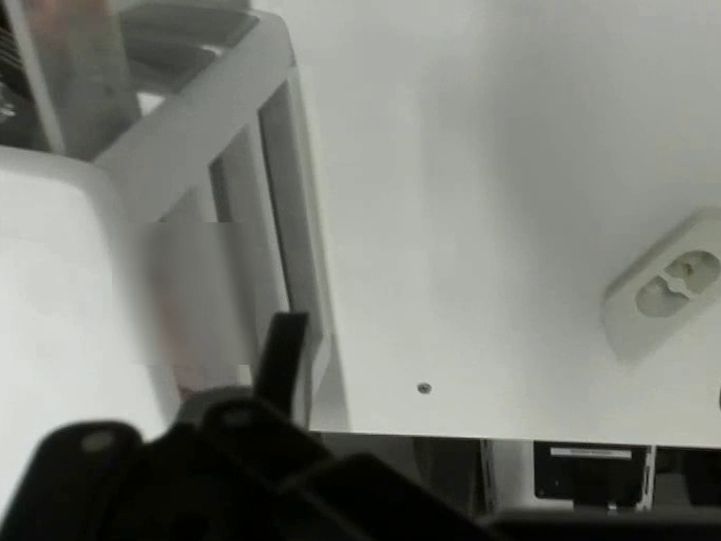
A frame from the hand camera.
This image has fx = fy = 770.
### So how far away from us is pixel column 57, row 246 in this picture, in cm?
About 21.2 centimetres from the camera.

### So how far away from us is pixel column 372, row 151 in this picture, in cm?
About 36.7 centimetres from the camera.

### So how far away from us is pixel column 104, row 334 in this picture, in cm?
About 22.9 centimetres from the camera.

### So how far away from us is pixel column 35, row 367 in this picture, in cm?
About 24.6 centimetres from the camera.

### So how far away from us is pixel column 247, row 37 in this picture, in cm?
About 31.4 centimetres from the camera.

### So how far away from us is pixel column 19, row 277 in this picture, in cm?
About 22.3 centimetres from the camera.

